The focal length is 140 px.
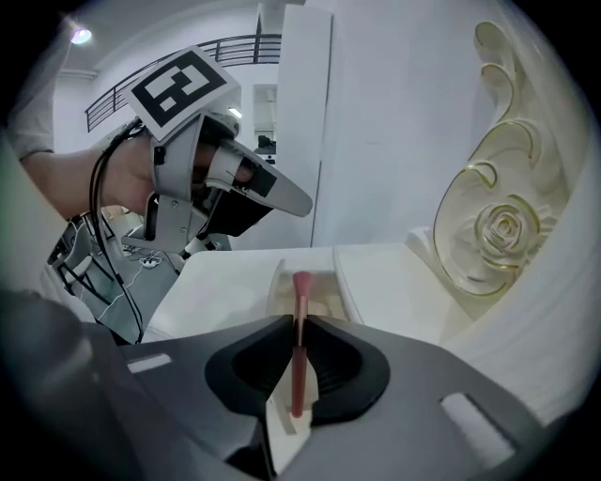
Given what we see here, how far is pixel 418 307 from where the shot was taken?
0.108 meters

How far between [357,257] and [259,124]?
4.040 meters

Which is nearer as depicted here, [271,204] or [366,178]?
[271,204]

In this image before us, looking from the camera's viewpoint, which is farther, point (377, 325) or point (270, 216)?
point (270, 216)

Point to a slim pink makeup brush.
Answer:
[298,363]

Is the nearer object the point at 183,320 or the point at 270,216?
the point at 183,320

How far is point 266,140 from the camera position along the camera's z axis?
1.915m

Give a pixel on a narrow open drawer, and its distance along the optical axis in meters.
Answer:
(323, 299), 0.189 meters

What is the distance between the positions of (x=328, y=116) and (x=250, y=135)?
257.8 centimetres

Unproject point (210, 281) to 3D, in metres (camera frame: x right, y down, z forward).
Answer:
(-0.168, 0.073, 0.235)

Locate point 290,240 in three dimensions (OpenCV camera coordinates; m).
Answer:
(-0.069, -0.017, 1.012)

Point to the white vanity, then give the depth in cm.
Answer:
(225, 291), 22.1 cm

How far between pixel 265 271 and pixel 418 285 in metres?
0.246

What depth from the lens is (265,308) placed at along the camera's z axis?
7.97 inches

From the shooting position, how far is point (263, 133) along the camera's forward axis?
9.595 ft

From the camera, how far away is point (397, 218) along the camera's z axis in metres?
0.248

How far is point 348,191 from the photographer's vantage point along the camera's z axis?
0.448m

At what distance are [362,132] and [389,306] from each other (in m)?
0.454

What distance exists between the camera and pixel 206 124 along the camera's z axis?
0.211 feet

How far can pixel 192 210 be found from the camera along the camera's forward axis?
0.307 ft
